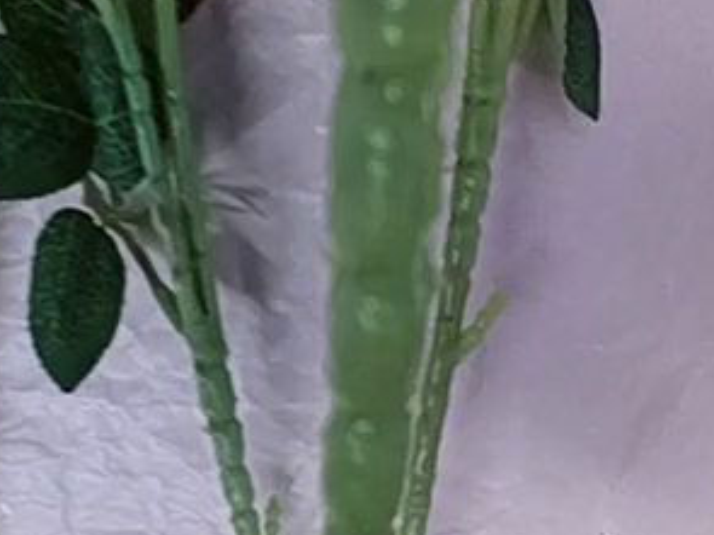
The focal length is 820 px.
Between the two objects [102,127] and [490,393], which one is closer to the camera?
[102,127]

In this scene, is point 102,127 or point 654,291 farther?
point 654,291

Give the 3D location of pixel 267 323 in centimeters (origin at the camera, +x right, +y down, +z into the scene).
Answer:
(-1.7, 1.0, 15.4)

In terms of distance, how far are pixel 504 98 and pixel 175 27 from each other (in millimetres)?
62

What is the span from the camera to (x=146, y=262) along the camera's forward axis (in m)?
0.15

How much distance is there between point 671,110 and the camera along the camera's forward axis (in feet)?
0.50

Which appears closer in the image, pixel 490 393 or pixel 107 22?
pixel 107 22

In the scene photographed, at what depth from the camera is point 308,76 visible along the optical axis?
0.488 feet

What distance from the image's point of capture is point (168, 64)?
0.434 ft

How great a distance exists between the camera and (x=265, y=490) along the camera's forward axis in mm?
157

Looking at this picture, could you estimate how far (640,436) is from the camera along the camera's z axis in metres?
0.16

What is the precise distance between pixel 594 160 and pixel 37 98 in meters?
0.10

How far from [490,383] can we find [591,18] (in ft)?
0.24

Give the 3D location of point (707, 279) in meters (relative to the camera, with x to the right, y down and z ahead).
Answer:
(0.071, 0.002, 0.156)

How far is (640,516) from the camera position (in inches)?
6.31

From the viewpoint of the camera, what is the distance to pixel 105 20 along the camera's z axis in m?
0.13

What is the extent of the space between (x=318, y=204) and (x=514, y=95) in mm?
42

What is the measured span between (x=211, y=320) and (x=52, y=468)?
48mm

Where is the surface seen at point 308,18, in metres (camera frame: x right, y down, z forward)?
(-0.009, -0.046, 0.148)

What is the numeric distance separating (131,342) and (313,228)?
0.04 metres

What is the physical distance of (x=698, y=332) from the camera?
157 mm
